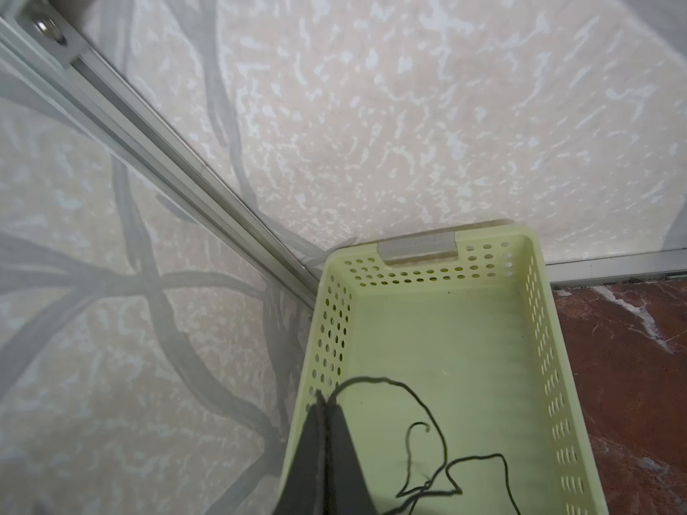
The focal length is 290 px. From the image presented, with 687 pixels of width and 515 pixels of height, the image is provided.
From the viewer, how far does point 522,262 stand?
285 mm

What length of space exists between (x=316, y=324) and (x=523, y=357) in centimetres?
20.0

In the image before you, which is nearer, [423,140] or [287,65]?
[287,65]

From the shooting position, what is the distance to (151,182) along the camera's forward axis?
0.244 m

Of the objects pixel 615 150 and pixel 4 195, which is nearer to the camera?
pixel 4 195

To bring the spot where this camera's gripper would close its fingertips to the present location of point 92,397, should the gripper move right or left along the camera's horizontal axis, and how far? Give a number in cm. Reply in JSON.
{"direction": "left", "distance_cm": 17.0}

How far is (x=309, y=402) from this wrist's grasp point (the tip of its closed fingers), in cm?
20.4

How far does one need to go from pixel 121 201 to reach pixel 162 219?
0.035 meters

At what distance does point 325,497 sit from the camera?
0.207 ft

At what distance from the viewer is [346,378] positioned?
0.342 metres

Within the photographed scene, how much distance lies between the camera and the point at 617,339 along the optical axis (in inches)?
10.43

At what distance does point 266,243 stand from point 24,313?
7.98 inches

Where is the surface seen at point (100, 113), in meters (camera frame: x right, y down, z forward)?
(-0.177, -0.098, 0.199)

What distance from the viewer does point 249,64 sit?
0.194 m

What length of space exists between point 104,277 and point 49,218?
4.9cm

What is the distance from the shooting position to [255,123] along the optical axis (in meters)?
0.229

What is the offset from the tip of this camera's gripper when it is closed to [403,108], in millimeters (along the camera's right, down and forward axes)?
(49, -151, 118)

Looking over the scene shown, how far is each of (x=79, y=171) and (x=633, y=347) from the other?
1.507ft

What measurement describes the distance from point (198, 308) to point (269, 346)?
11.0 cm

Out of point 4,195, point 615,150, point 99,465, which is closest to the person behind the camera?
point 4,195

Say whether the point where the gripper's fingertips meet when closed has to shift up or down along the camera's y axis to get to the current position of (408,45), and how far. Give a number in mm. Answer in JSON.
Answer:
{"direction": "up", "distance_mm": 172}

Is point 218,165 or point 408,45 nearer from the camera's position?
point 408,45

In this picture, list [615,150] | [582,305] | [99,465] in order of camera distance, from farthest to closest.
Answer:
[582,305] > [615,150] > [99,465]

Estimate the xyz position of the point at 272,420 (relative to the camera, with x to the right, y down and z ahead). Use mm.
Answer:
(-85, 183, 343)

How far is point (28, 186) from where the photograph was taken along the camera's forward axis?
17.5 centimetres

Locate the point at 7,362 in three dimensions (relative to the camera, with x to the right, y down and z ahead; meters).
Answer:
(-0.198, 0.057, 0.158)

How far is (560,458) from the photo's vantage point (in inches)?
8.96
